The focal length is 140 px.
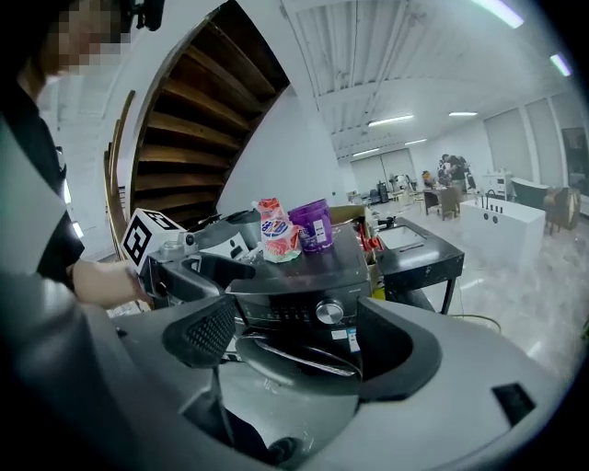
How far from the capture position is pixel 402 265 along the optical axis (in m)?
0.637

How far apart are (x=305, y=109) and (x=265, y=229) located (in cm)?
169.0

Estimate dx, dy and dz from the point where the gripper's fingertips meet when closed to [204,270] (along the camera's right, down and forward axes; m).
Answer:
(-0.141, 0.011, 0.091)

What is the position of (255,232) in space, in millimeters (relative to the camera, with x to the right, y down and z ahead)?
(-405, 6, 1342)

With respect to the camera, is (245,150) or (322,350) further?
(245,150)

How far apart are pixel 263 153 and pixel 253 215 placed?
819mm

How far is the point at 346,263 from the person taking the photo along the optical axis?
1.173 feet

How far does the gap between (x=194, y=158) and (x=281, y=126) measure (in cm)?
103.6

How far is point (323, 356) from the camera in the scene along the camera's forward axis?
30.3 centimetres

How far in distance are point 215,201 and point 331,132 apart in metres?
3.276

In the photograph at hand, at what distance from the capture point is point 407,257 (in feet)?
2.236

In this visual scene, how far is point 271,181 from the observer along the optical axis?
64.94 inches

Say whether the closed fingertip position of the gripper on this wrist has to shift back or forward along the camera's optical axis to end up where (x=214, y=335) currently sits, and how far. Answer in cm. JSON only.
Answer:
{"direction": "back", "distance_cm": 4.7}

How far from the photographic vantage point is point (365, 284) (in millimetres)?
267

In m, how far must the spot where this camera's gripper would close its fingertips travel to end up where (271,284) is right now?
0.292

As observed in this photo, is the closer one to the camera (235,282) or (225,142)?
(235,282)

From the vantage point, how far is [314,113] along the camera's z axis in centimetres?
161.3

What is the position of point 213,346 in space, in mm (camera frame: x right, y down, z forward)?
(-46, 63, 57)

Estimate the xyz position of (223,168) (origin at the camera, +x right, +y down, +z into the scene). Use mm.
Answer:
(-949, -818, 1595)

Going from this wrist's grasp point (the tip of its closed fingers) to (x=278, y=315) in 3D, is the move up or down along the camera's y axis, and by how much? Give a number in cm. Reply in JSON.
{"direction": "down", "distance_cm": 17.5}

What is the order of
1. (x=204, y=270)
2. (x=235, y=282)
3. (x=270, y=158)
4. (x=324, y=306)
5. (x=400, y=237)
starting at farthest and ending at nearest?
(x=270, y=158), (x=400, y=237), (x=235, y=282), (x=324, y=306), (x=204, y=270)

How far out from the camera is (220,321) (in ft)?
0.218

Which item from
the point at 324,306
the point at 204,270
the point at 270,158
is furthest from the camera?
the point at 270,158

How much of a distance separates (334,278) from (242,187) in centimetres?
177.9

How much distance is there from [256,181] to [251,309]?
63.83 inches

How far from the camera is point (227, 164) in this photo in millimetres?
1604

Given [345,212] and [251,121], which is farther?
[251,121]
